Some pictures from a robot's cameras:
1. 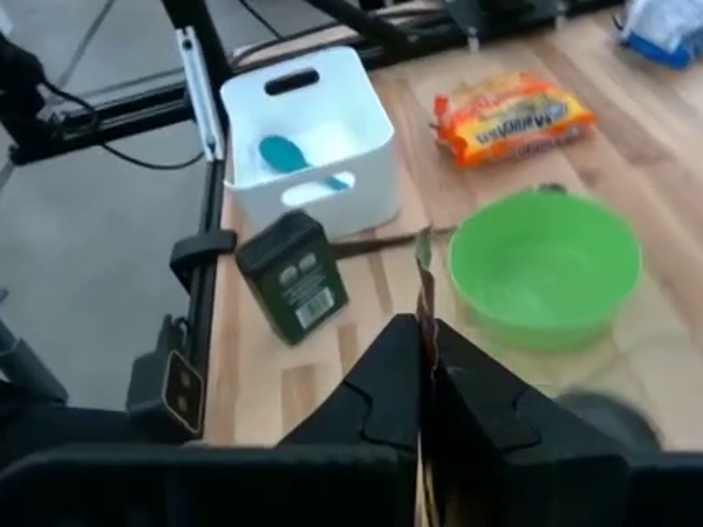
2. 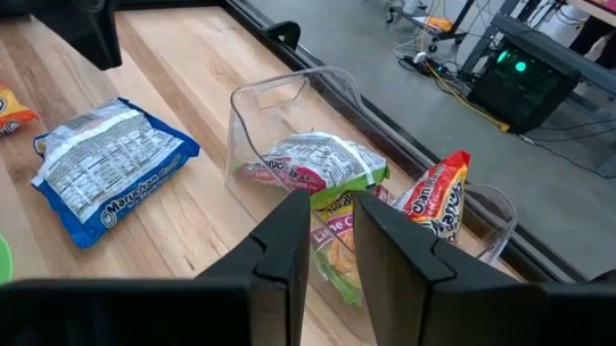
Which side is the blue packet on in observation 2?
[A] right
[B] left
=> [B]
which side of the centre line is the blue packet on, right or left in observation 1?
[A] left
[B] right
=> [B]
